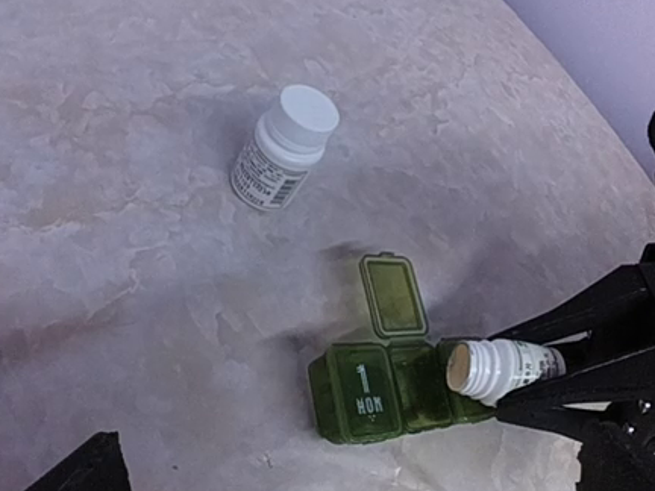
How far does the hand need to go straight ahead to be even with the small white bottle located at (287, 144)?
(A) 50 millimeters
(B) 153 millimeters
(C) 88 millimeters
(B) 153 millimeters
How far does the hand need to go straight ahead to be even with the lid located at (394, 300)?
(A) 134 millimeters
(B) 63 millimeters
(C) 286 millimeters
(A) 134 millimeters
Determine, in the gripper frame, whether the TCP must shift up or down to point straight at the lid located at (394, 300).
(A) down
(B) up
(A) down
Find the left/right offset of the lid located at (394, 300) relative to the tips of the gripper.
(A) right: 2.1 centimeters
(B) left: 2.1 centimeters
(A) right: 2.1 centimeters
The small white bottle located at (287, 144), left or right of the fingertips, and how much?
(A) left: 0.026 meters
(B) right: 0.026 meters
(A) left: 0.026 meters
